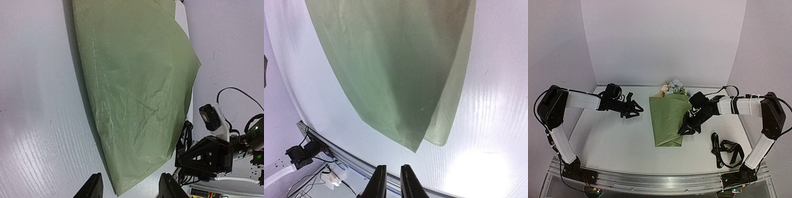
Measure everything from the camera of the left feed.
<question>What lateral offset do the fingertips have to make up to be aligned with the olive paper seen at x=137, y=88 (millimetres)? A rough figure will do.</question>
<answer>Right by 5 mm.</answer>
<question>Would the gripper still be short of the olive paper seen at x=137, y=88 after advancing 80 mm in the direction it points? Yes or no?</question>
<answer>Yes.</answer>
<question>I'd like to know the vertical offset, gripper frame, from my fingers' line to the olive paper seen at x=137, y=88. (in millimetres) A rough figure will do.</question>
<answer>Up by 16 mm.</answer>
